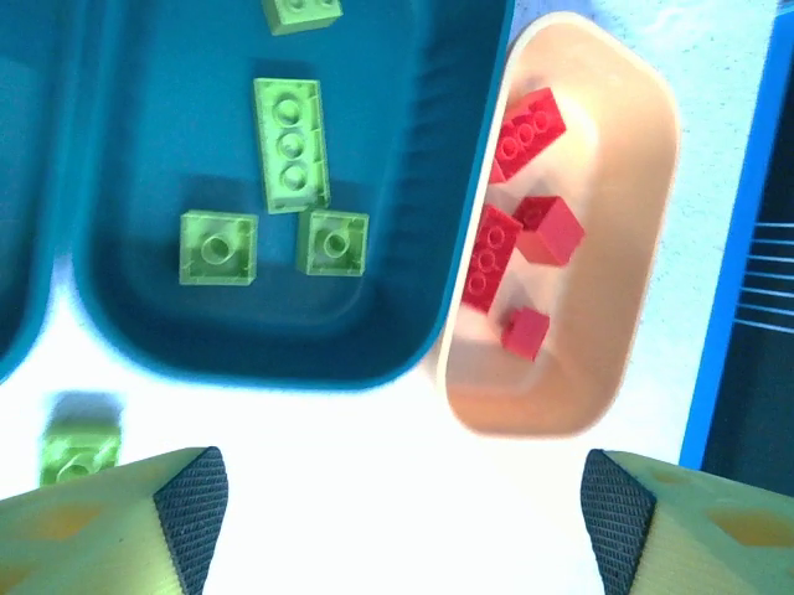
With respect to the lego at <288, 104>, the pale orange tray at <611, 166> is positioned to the right in the frame.
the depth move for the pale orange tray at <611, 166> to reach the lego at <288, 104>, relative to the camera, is closer
